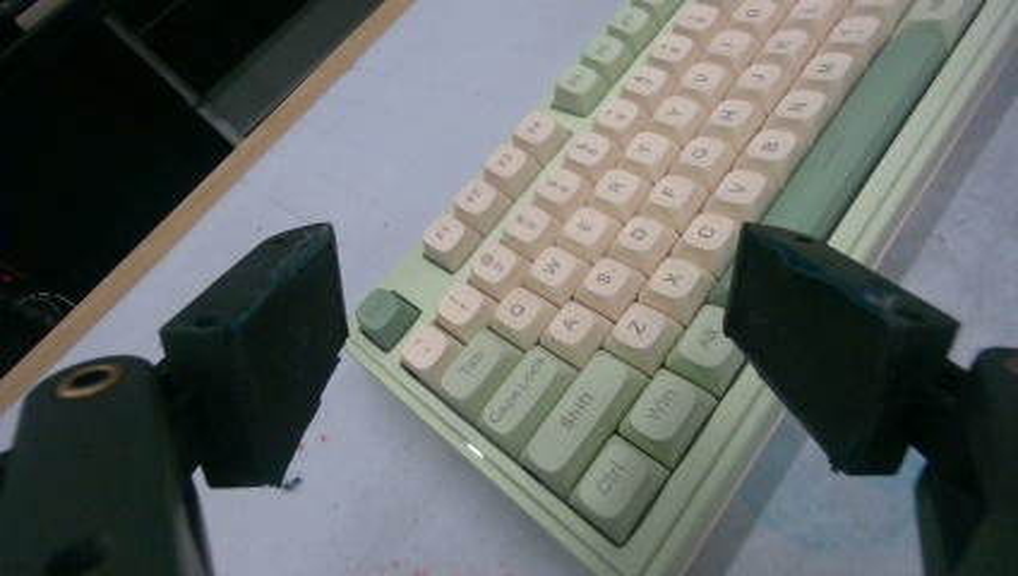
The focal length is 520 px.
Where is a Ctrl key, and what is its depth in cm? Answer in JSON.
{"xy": [620, 486], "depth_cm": 13.2}
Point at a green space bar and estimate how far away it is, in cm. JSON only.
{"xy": [815, 200], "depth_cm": 15.3}
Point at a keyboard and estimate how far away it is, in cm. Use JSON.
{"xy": [755, 111], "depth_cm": 17.9}
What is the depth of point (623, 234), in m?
0.173
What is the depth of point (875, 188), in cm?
15.4
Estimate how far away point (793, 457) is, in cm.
14.5
